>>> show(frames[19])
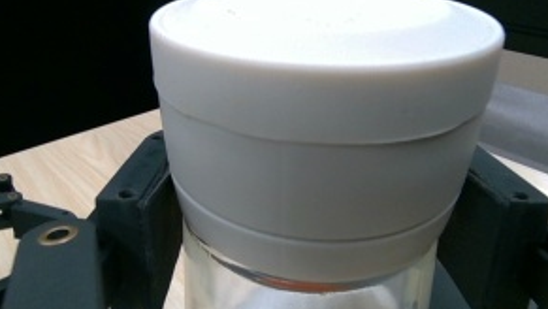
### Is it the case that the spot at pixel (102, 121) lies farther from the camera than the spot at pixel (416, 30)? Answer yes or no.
yes

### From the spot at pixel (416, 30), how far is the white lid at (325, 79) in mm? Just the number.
20

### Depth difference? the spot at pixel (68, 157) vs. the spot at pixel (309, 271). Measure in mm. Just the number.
426

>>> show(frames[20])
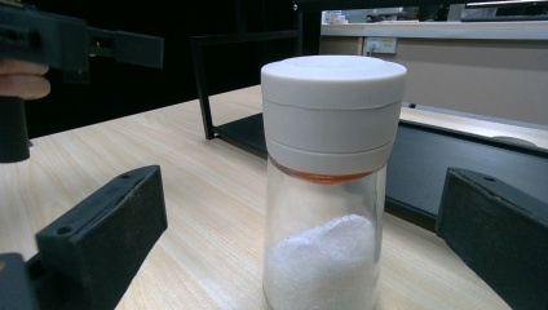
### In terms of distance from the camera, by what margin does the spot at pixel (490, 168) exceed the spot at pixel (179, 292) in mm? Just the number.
115

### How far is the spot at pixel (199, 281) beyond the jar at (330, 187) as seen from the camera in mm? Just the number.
79

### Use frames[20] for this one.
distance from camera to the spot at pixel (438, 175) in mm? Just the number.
287

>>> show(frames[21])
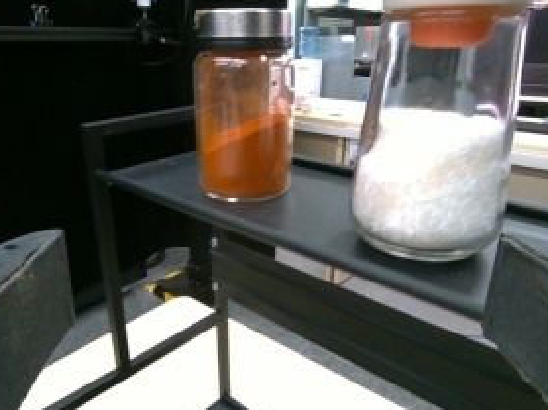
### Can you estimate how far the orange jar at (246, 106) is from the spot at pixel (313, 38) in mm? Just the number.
4478

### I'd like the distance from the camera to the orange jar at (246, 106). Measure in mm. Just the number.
231

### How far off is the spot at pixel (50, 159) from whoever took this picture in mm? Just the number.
1259

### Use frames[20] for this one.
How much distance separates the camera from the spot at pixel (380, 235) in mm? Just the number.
140

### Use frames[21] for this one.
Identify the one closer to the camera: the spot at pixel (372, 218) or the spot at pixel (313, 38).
spot at pixel (372, 218)

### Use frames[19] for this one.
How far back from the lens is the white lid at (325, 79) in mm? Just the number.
50

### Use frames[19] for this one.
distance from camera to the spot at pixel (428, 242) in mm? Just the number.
72

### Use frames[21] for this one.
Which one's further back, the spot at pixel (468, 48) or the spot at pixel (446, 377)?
spot at pixel (446, 377)

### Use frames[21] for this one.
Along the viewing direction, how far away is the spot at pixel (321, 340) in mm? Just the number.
345

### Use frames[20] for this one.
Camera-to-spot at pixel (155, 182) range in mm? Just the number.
85

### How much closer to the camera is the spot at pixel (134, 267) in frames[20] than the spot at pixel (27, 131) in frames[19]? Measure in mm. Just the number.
1162

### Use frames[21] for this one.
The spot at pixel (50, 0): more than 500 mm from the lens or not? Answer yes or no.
yes

